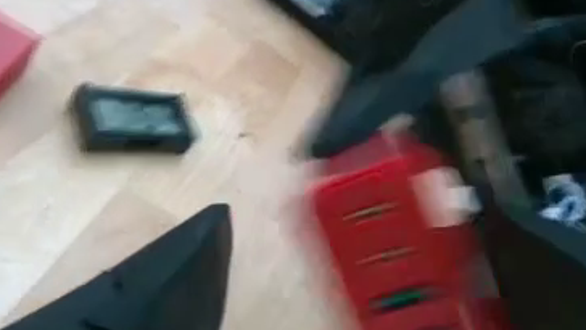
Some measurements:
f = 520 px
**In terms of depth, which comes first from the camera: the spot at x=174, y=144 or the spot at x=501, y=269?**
spot at x=501, y=269

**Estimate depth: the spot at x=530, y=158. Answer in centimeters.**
18.5

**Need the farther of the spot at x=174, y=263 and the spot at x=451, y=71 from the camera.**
spot at x=451, y=71

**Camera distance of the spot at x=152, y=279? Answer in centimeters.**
7.4

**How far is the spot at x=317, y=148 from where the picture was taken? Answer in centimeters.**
13.5

